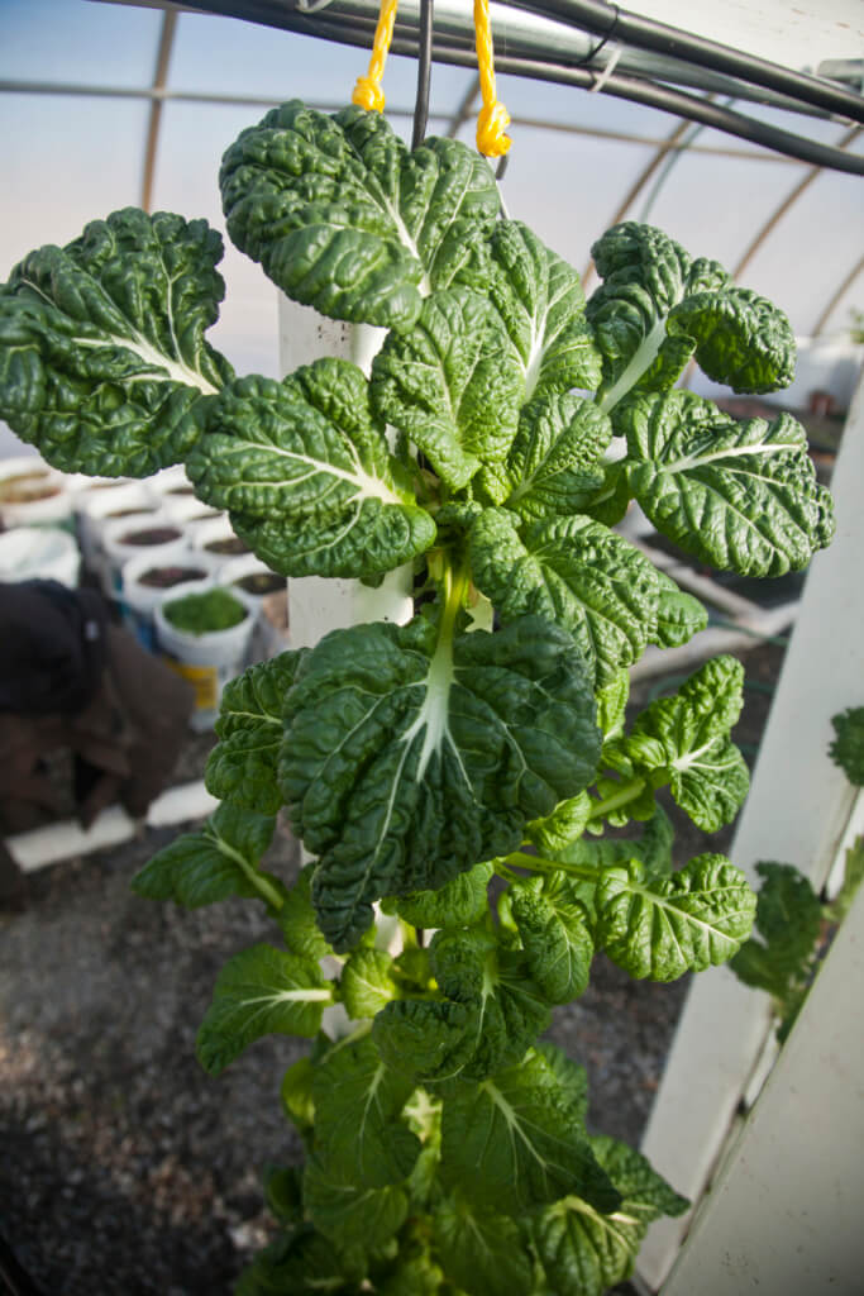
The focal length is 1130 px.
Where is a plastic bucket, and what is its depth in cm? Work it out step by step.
Pixel: (204, 652)
Opposite edges: (192, 582), (211, 725)
Apparent size = √((211 - 192)² + (725 - 582)²) = 144 px
True size ≈ 35.0 cm
Distance = focal length × true size / apparent size = 1130 × 35.0 / 144 = 274.7 cm
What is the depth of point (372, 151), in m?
1.034
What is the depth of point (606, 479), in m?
1.127
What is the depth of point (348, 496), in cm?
104.3
